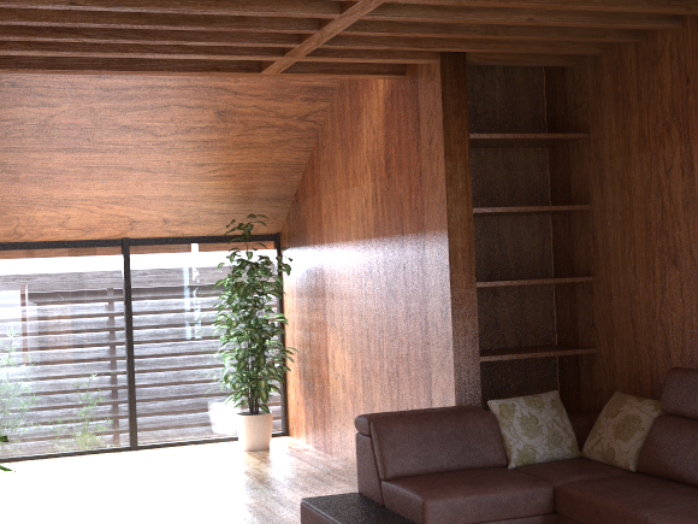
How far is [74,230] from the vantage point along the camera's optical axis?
24.8 feet

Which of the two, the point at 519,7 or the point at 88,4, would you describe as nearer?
the point at 88,4

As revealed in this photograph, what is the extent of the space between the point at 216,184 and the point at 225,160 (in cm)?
28

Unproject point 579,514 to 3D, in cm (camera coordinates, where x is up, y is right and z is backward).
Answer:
(-104, 95, -442)

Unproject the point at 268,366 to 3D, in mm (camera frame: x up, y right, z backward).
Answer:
(-738, -565, -7509)

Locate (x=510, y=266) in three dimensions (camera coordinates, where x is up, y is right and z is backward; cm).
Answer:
(-3, 90, -598)

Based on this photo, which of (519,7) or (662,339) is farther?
(662,339)

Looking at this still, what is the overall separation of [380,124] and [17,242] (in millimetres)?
2964

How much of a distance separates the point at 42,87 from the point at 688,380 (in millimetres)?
3959

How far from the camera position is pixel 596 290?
567cm

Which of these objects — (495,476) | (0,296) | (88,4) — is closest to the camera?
(88,4)

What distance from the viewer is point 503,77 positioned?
5988 mm

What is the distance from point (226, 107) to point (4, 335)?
2.36m

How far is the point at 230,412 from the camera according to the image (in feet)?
26.5

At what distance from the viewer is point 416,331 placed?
5.80 metres

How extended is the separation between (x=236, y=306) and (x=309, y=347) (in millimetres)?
599

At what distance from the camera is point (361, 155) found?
6.48m

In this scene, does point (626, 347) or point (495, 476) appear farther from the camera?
point (626, 347)

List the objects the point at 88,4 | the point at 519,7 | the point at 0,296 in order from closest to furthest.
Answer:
the point at 88,4
the point at 519,7
the point at 0,296

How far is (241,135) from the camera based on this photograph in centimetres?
706

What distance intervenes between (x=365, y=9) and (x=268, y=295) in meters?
4.17

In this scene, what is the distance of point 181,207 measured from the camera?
762 centimetres

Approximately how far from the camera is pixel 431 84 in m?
5.50
